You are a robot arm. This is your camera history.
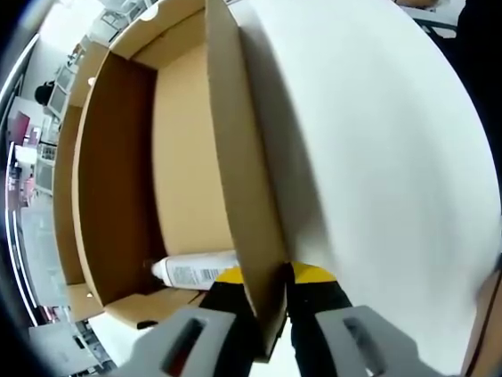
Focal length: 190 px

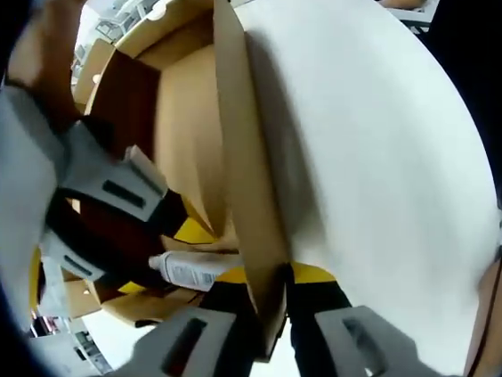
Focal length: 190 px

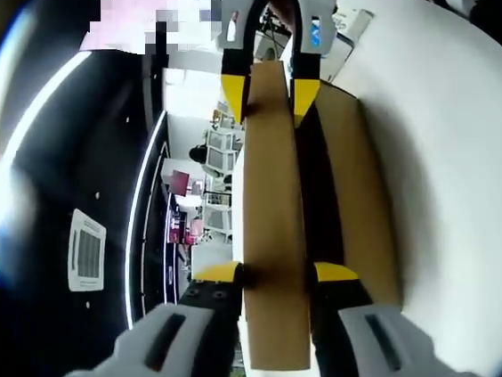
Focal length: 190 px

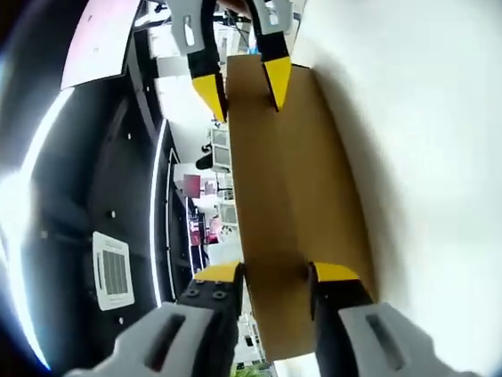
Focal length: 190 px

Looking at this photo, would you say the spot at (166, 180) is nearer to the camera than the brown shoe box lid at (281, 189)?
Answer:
Nope.
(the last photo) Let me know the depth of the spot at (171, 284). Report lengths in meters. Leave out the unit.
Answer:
4.346
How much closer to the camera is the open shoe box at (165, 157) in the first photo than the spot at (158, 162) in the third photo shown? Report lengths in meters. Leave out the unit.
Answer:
5.089
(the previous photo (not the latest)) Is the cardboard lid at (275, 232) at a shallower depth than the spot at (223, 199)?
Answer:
Yep.
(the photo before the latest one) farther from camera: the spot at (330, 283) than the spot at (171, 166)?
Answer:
Nope.
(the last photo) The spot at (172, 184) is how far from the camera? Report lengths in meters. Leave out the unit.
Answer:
5.667
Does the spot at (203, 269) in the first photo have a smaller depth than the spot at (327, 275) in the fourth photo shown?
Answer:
Nope.
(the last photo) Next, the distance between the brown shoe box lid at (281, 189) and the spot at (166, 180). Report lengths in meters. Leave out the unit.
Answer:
5.870
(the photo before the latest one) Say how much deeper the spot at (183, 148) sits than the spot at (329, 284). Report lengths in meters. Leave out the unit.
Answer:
6.030
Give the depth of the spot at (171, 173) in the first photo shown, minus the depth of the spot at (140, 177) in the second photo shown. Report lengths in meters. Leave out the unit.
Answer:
0.092
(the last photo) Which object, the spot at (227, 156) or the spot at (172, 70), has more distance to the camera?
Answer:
spot at (172, 70)
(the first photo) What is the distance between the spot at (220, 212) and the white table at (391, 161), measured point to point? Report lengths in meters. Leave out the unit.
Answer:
0.148
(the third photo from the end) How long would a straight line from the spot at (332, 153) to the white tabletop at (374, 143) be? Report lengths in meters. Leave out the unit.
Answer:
0.037
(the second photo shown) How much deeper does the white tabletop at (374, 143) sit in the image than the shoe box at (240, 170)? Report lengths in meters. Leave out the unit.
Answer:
0.036
